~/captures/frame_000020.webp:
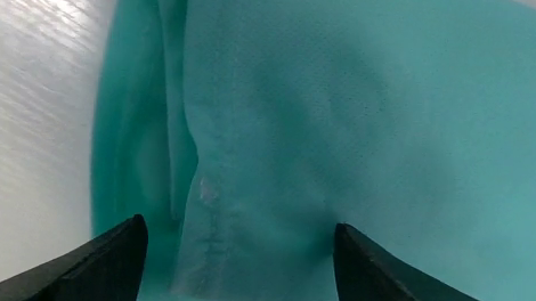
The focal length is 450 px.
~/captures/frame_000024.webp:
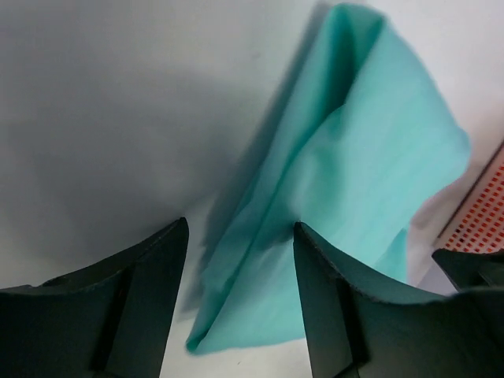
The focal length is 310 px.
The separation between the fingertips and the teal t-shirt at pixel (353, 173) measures 72 mm.
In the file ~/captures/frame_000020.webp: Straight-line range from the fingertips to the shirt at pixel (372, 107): 59 mm.
